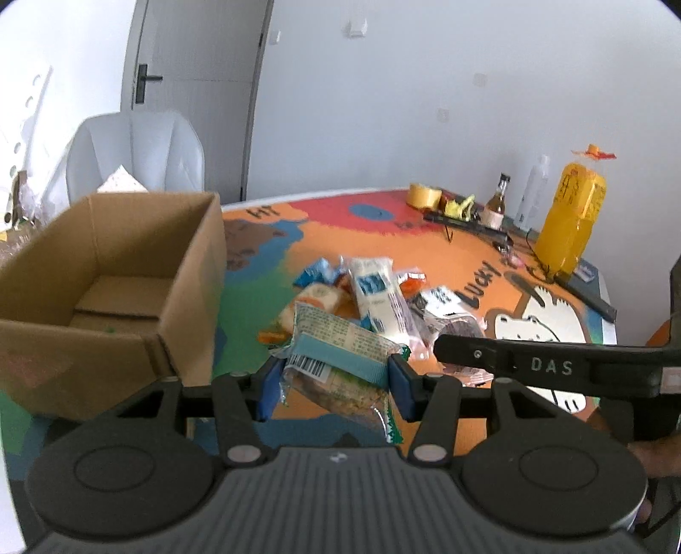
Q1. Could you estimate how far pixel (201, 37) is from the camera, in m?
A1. 1.298

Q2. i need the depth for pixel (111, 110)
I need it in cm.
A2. 119.4

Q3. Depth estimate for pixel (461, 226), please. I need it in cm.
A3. 64.4

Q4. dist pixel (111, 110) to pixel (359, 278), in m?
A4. 1.783

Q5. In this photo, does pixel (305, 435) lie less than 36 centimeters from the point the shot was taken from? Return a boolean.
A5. True

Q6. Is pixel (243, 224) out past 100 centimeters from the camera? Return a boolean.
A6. False

